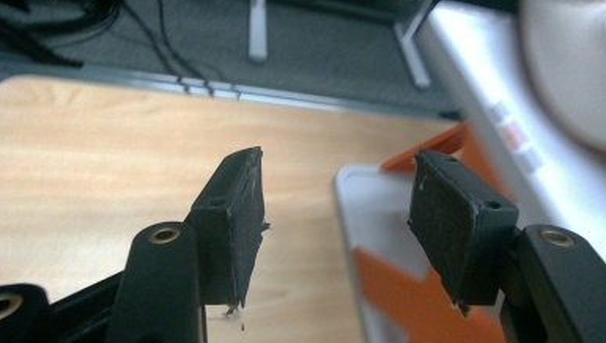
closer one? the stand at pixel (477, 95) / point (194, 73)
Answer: the stand at pixel (477, 95)
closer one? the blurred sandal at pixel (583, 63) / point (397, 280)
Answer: the blurred sandal at pixel (583, 63)
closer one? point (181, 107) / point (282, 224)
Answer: point (282, 224)
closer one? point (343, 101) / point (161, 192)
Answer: point (161, 192)
